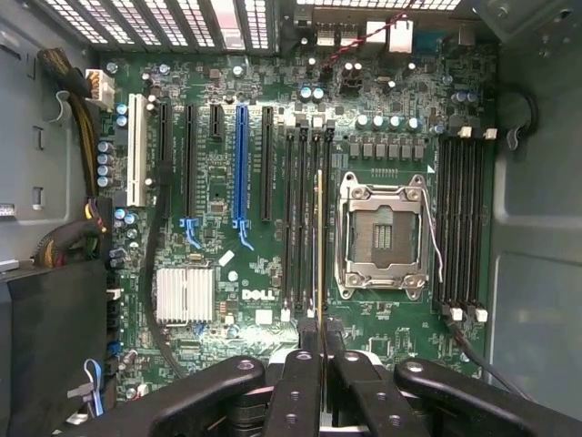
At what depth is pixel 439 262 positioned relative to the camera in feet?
0.92

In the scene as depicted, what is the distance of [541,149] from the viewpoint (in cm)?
24.5

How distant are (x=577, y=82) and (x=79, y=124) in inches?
13.17

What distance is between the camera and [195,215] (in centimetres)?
28.7

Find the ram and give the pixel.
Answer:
(318, 237)

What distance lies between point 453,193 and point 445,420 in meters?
0.23

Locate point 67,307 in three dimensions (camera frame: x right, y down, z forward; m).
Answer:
(-0.137, 0.052, 0.218)

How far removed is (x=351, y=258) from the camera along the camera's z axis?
11.41 inches

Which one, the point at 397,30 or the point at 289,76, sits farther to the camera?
the point at 289,76

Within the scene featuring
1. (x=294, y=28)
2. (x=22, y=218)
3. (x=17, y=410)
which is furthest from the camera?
(x=294, y=28)

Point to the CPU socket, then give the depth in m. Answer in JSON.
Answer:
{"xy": [382, 235], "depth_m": 0.290}

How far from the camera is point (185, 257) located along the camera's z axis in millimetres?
290

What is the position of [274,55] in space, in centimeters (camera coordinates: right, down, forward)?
(-1.3, -13.4, 28.4)

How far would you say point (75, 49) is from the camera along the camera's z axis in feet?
0.86

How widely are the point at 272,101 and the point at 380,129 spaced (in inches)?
3.56

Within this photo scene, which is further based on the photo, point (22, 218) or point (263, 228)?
point (263, 228)

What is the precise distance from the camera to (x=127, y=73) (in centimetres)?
28.4

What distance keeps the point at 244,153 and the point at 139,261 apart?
0.401 ft

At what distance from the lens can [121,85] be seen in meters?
0.28
